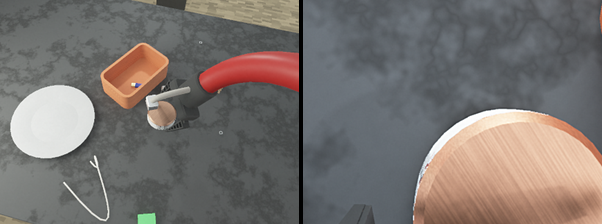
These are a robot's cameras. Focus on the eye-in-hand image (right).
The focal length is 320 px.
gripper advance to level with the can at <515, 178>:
1.2 cm
